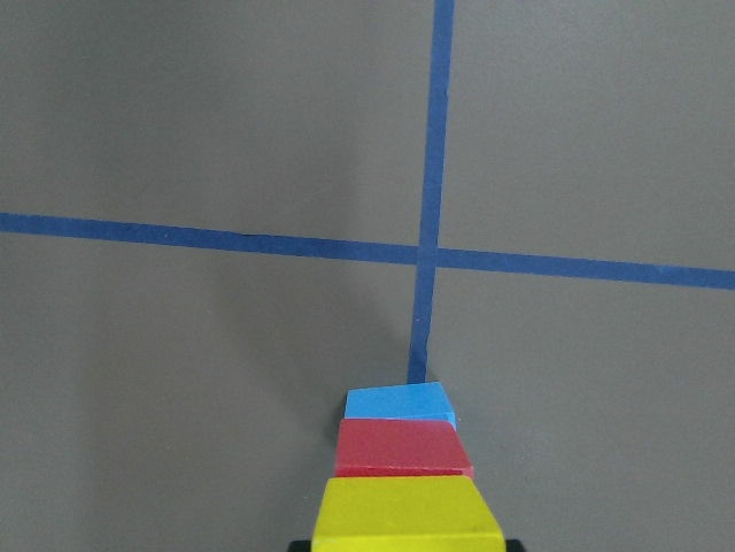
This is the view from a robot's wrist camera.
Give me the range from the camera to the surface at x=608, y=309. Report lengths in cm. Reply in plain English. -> Estimated at 28.4 centimetres.
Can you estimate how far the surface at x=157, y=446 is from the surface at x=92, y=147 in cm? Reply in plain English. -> Just about 16.2 centimetres.
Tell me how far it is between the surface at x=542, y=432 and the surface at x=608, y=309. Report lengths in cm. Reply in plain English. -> I'd say 7.5 centimetres.
